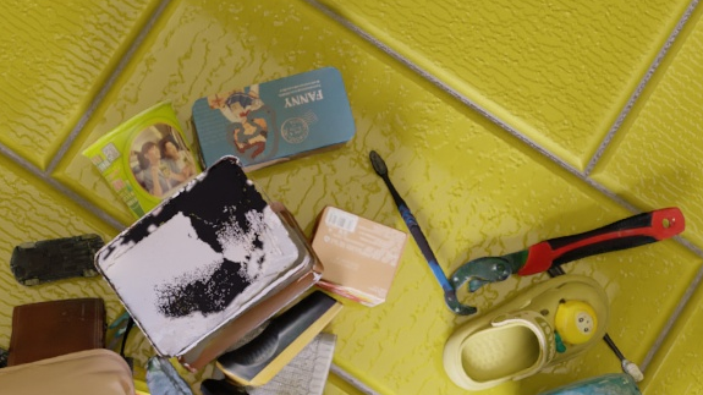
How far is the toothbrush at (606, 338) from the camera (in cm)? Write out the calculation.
Opposite edges: (551, 267), (640, 380)
Physical size parallel to the image plane ≈ 15.8 cm
Size in the image = √((640 − 551)² + (380 − 267)²) = 144 px
Focal length ≈ 1120 px
Distance = focal length × physical size ÷ size in the image = 1120 × 15.8 ÷ 144 = 122.9 cm
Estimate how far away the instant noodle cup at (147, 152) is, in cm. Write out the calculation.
Opposite edges: (97, 171), (176, 112)
Physical size parallel to the image plane ≈ 10.5 cm
Size in the image = √((176 − 97)² + (171 − 112)²) = 99 px
Distance = focal length × physical size ÷ size in the image = 1120 × 10.5 ÷ 99 = 118.8 cm
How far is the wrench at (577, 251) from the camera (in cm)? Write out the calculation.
Opposite edges: (446, 296), (678, 208)
Physical size parallel to the image plane ≈ 27.1 cm
Size in the image = √((678 − 446)² + (296 − 208)²) = 248 px
Distance = focal length × physical size ÷ size in the image = 1120 × 27.1 ÷ 248 = 122.4 cm
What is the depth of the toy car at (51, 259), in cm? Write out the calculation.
Opposite edges: (9, 259), (103, 245)
Physical size parallel to the image plane ≈ 10.3 cm
Size in the image = √((103 − 9)² + (259 − 245)²) = 95 px
Distance = focal length × physical size ÷ size in the image = 1120 × 10.3 ÷ 95 = 121.4 cm
